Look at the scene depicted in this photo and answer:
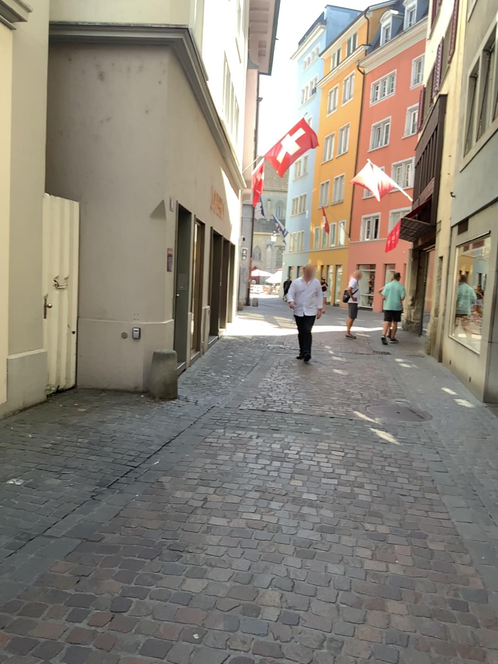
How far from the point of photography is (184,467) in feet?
13.5

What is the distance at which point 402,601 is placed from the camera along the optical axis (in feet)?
8.23

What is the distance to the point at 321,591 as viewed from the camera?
254 centimetres

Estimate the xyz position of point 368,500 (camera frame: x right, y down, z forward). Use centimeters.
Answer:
(78, 112, 365)

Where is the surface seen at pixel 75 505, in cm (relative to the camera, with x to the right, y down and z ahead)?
(-105, 106, 335)

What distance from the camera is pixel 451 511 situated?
360 cm

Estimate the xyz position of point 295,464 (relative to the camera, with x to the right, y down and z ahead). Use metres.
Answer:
(0.35, 1.04, 4.30)

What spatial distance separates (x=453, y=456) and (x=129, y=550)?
122 inches

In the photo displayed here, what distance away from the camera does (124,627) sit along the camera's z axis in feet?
7.24

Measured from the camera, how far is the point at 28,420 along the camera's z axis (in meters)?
4.92

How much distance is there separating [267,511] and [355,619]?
1090 millimetres

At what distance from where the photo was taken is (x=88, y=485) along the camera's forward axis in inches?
145

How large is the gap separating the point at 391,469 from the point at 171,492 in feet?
5.78

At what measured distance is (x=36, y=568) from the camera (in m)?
2.64

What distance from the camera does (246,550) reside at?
113 inches
